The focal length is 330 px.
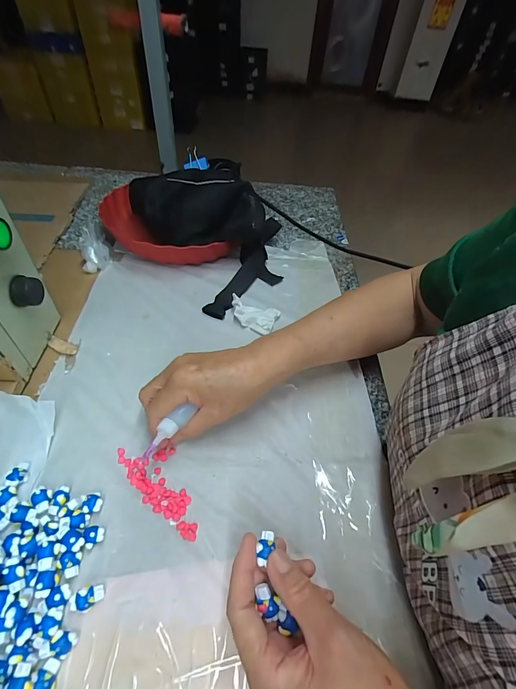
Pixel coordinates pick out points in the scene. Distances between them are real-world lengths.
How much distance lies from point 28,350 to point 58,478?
150 millimetres

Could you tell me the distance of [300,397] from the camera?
0.375 m

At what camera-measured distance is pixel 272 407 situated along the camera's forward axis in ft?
1.187

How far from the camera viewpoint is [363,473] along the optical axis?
0.321 m

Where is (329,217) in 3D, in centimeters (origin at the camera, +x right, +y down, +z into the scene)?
(14.9, -26.4, 69.2)

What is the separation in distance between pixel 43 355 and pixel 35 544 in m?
0.215

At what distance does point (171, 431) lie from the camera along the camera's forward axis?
300 millimetres

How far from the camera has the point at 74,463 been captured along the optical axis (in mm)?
309

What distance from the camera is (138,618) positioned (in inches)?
9.51

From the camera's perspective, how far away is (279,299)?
484 mm

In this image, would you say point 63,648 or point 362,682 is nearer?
point 362,682

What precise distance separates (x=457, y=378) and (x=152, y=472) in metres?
0.266

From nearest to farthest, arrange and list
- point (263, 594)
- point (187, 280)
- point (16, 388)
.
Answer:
point (263, 594) < point (16, 388) < point (187, 280)

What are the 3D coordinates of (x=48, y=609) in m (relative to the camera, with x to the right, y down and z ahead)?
(-0.148, 0.186, 0.235)

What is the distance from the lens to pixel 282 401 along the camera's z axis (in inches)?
14.48

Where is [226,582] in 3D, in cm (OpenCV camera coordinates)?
(-2.5, 18.5, 25.8)

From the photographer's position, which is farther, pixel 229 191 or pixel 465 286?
pixel 229 191

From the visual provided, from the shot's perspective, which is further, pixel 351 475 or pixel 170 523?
pixel 351 475

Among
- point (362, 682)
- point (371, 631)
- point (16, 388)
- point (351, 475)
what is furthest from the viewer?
point (16, 388)

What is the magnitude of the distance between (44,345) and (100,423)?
13.3 centimetres

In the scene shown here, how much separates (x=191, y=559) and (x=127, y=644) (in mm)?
63

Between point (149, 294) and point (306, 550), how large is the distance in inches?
14.53

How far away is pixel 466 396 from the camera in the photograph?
0.219m
